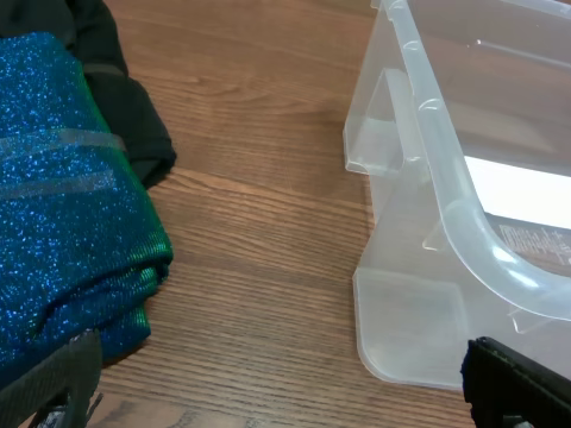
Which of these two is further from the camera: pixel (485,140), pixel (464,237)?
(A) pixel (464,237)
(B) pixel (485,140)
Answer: B
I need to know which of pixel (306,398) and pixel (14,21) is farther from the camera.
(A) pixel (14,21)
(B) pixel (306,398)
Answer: A
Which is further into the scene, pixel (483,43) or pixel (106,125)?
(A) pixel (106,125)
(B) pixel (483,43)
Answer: B
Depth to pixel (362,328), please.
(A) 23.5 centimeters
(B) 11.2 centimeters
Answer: A
